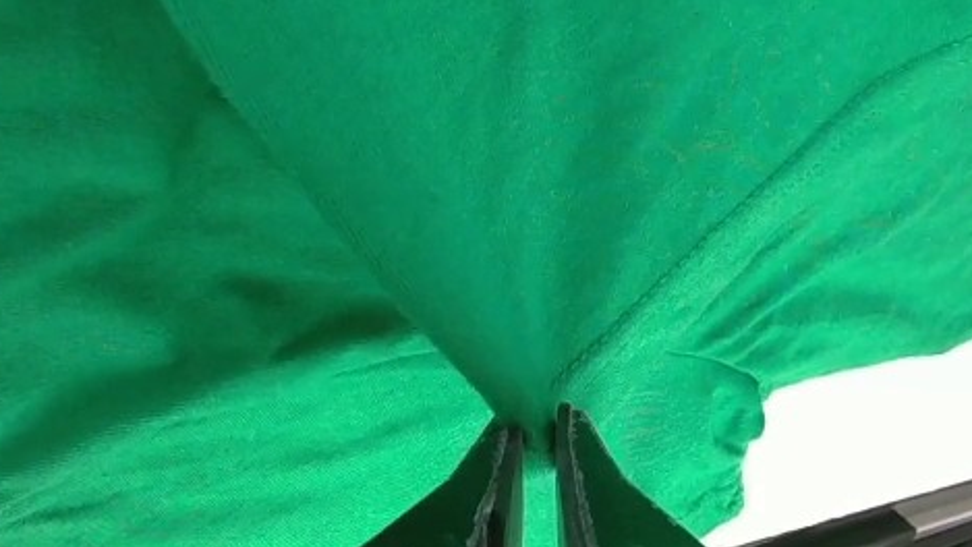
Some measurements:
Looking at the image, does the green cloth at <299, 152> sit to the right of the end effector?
nope
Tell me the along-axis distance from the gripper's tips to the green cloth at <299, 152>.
Approximately 2.1 cm.
